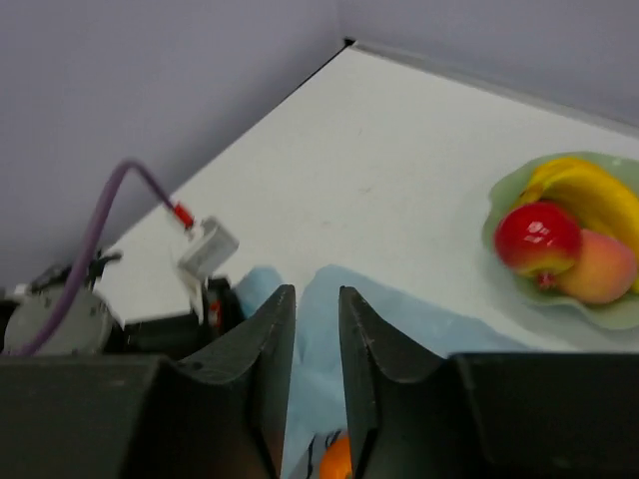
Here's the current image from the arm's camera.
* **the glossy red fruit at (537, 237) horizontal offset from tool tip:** Right: 20.2 centimeters
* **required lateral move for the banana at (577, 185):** Right
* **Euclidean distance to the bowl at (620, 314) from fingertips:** 37.8 centimeters
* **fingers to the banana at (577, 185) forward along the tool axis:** 24.5 centimeters
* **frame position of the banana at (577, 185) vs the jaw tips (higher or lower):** Higher
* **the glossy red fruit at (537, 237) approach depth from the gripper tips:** 15.4 centimeters
